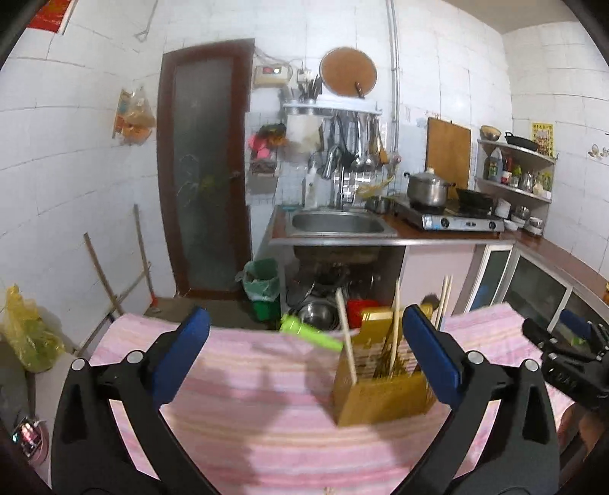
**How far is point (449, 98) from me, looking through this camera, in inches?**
~49.3 in

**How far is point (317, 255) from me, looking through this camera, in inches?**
~42.7 in

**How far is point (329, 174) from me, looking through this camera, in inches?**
~50.1 in

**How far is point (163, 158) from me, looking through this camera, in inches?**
~51.0 in

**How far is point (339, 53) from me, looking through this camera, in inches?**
~43.5 in

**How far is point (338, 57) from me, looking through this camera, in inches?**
~44.0 in

